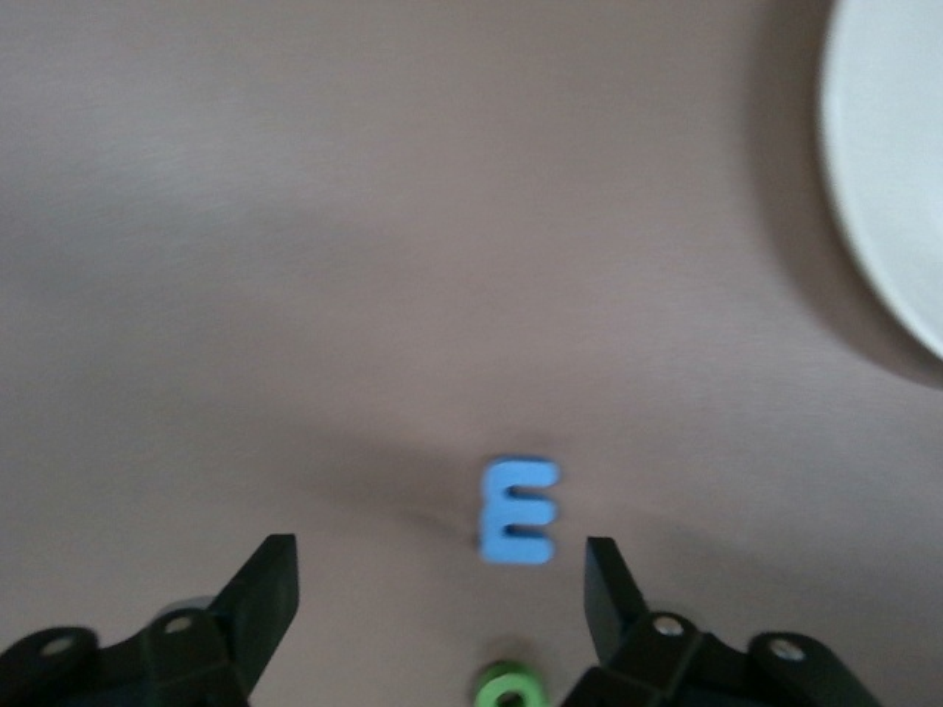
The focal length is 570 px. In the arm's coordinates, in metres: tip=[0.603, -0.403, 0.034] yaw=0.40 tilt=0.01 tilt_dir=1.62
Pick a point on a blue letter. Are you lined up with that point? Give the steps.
Blue letter: at (509, 508)
Going straight down, the gripper lands at: (447, 525)
Offset right in the picture ≈ 0.022 m
Offset up in the picture ≈ 0.008 m
Picture right, in the arm's axes = (cos(yaw), sin(yaw)) = (cos(0.40), sin(0.40)) = (0.921, 0.389)
Picture up, in the arm's axes = (-sin(yaw), cos(yaw)) = (-0.389, 0.921)
Move = offset right × picture right + offset up × picture up = 0.022 × (0.921, 0.389) + 0.008 × (-0.389, 0.921) = (0.017, 0.016) m
New position = tip + move = (0.603, -0.403) + (0.017, 0.016) = (0.620, -0.387) m
Length of the move = √(0.017² + 0.016²) = 0.023 m
Lined up (within 0.02 m)? 0.023 ≥ 0.02, so no
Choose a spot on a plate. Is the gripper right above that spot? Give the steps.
Plate: at (881, 65)
Going straight down, the gripper lands at: (447, 525)
Offset right in the picture ≈ 0.136 m
Offset up in the picture ≈ 0.148 m
Picture right, in the arm's axes = (cos(yaw), sin(yaw)) = (cos(0.40), sin(0.40)) = (0.921, 0.389)
Picture up, in the arm's axes = (-sin(yaw), cos(yaw)) = (-0.389, 0.921)
Move = offset right × picture right + offset up × picture up = 0.136 × (0.921, 0.389) + 0.148 × (-0.389, 0.921) = (0.068, 0.189) m
New position = tip + move = (0.603, -0.403) + (0.068, 0.189) = (0.671, -0.214) m
Length of the move = √(0.068² + 0.189²) = 0.201 m
Lined up (within 0.02 m)? 0.201 ≥ 0.02, so no
